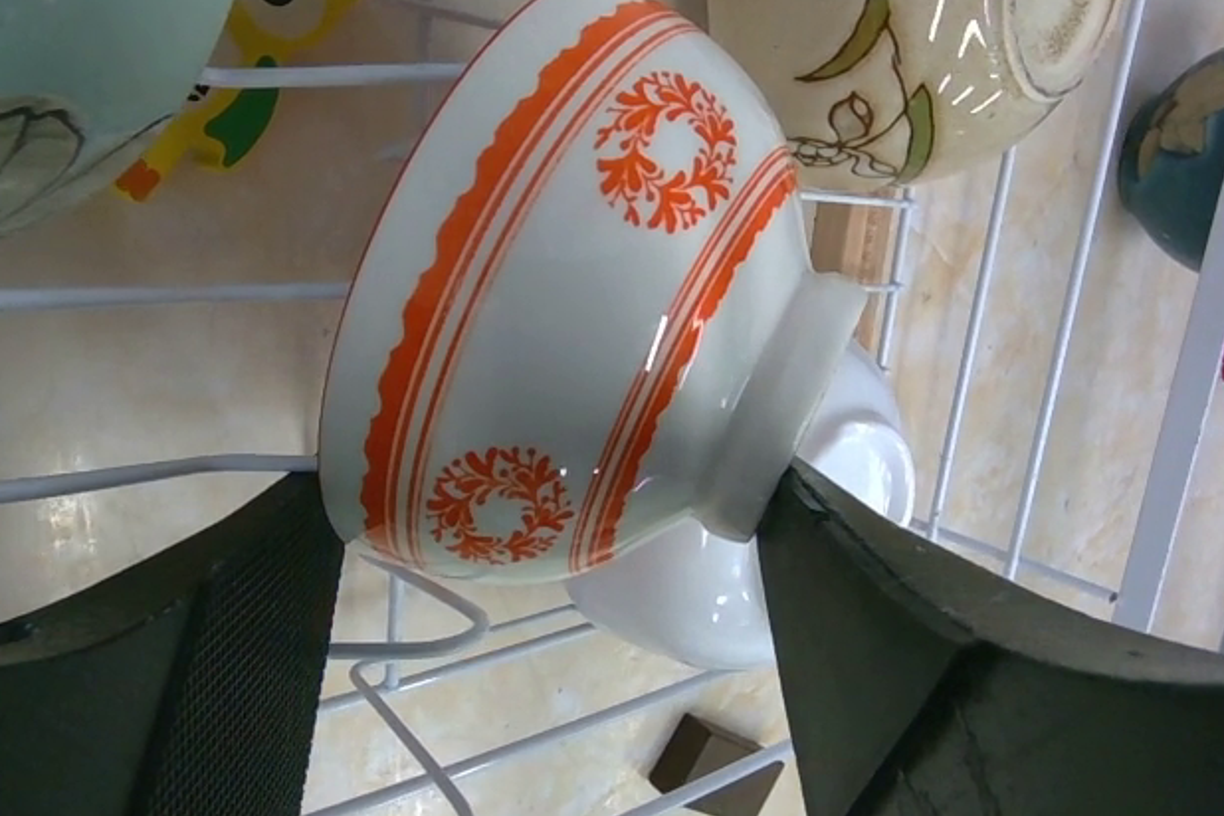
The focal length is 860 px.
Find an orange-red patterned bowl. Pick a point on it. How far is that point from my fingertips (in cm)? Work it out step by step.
Where the fingertips would meet: pixel (554, 474), depth ≈ 14.9 cm
Orange-red patterned bowl: pixel (595, 333), depth ≈ 11.2 cm
Forward = object depth − fingertip depth = 11.2 − 14.9 = -3.7 cm
Right of the fingertips ≈ 0.5 cm
Down from the fingertips ≈ -2.3 cm
Total distance = √(forward² + right² + down²) = √((-3.7)² + 0.5² + (-2.3)²) = 4.4 cm
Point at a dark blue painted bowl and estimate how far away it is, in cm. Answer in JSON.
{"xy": [1179, 139], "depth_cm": 39.0}
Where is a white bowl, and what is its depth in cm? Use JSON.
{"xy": [672, 595], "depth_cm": 20.4}
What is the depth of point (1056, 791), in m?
0.062
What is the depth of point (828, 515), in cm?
11.2
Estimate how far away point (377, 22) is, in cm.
19.8
